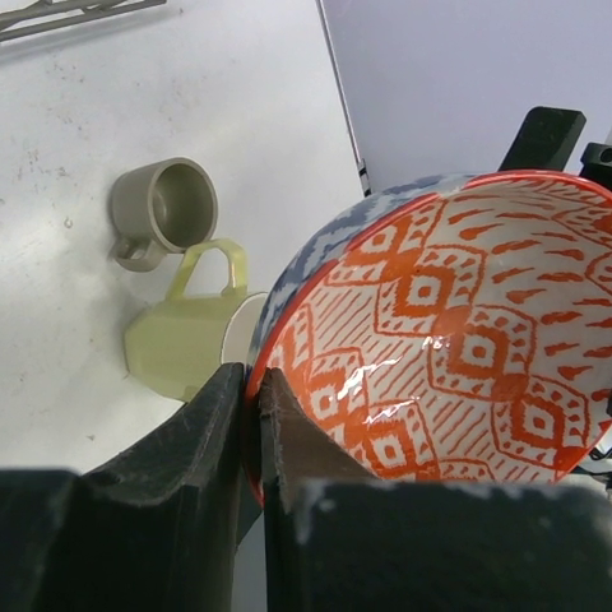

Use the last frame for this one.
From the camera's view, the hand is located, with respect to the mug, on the right.
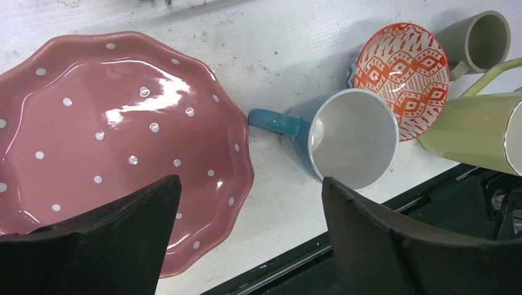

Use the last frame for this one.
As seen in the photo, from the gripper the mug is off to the right.
